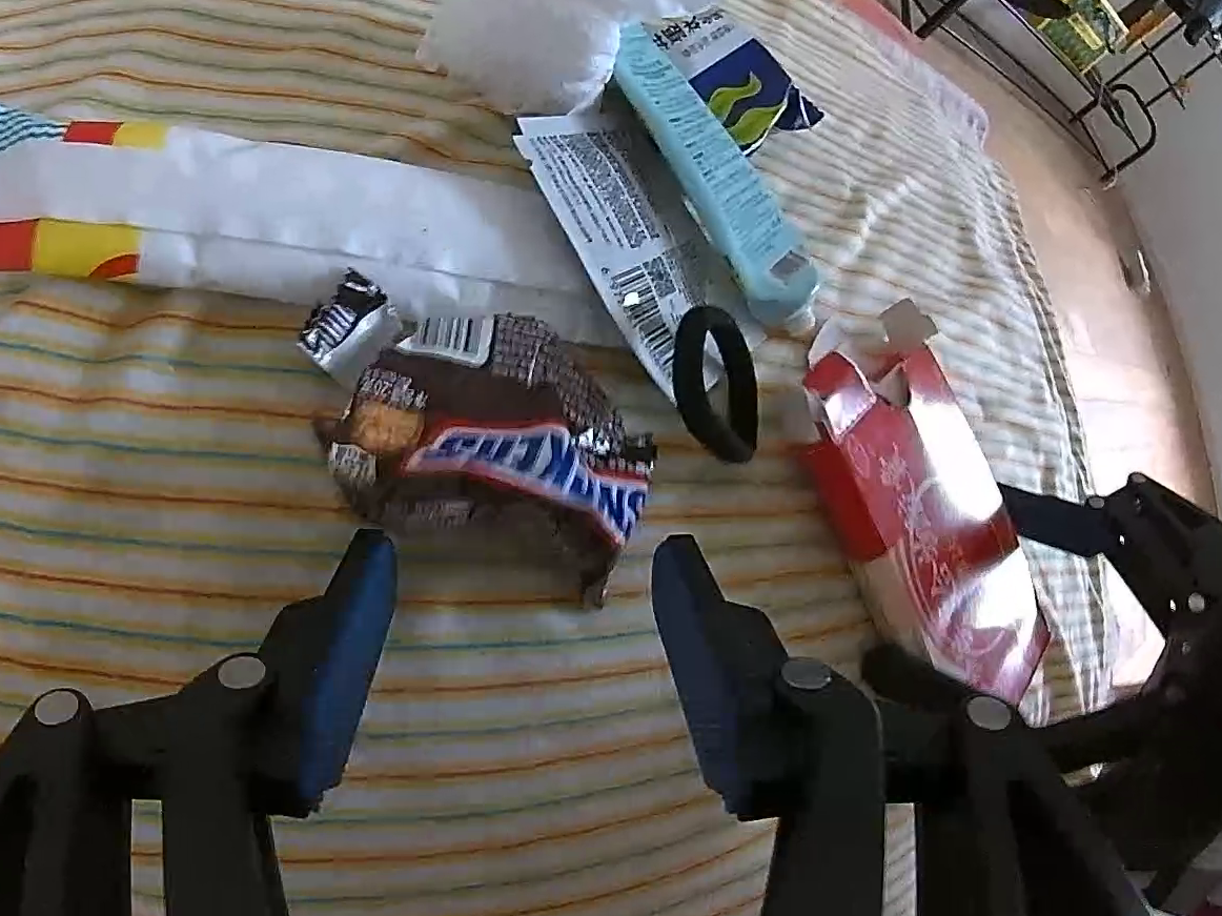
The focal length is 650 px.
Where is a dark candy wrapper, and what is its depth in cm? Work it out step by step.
Location: (474, 425)
Edges: (355, 384), (647, 493)
Span in pixels = sqrt((647 - 355)^2 + (493 - 384)^2) = 312 px
Actual span ≈ 6.2 cm
Distance = focal length * actual span / span in pixels = 650 * 6.2 / 312 = 12.9 cm
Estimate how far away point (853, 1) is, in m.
0.395
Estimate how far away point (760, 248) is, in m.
0.171
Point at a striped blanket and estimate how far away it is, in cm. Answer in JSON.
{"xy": [13, 486], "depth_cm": 9.8}
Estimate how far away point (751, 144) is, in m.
0.189
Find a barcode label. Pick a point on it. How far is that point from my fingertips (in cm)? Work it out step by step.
Where the fingertips would meet: pixel (521, 554), depth ≈ 13.1 cm
Barcode label: pixel (456, 340), depth ≈ 13.0 cm
Ahead = object depth - fingertip depth = 13.0 - 13.1 = -0.1 cm
Right of the fingertips ≈ -1.3 cm
Down from the fingertips ≈ -4.4 cm
Total distance = sqrt(ahead^2 + right^2 + down^2) = sqrt((-0.1)^2 + (-1.3)^2 + (-4.4)^2) = 4.6 cm
